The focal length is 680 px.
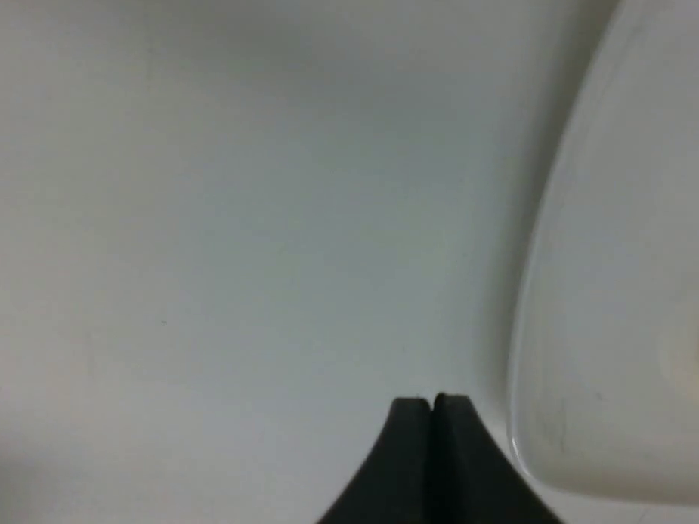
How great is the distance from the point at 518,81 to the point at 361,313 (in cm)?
10.1

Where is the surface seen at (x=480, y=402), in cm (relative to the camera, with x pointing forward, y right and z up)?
(26.1, 5.1, -5.4)

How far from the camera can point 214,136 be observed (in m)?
0.206

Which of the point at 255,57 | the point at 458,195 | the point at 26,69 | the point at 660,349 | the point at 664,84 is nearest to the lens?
the point at 26,69

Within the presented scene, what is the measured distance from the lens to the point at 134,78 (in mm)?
196

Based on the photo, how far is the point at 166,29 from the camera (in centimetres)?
19.7

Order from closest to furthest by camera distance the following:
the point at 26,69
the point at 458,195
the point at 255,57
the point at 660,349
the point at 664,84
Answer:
1. the point at 26,69
2. the point at 255,57
3. the point at 458,195
4. the point at 664,84
5. the point at 660,349

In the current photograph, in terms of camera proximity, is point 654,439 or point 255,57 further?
point 654,439

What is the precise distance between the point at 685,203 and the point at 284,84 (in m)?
0.177

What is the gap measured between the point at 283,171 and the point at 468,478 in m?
0.146

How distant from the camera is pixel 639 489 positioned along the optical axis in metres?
0.301

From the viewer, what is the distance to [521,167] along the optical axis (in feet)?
0.815

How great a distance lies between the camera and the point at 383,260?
9.21 inches

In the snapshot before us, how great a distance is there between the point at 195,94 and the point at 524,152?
0.387ft

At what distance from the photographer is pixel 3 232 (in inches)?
7.51

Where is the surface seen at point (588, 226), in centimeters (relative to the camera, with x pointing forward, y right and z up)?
(26.3, 9.4, 1.4)

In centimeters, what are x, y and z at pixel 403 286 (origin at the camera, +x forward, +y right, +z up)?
(23.9, 1.9, -0.9)

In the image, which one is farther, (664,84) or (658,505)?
(658,505)

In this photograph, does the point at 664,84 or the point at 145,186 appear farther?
the point at 664,84

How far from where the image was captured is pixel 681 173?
276 mm

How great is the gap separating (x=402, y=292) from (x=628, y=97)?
0.387 feet

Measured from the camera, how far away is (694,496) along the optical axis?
31.6 cm

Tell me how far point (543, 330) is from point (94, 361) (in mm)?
161
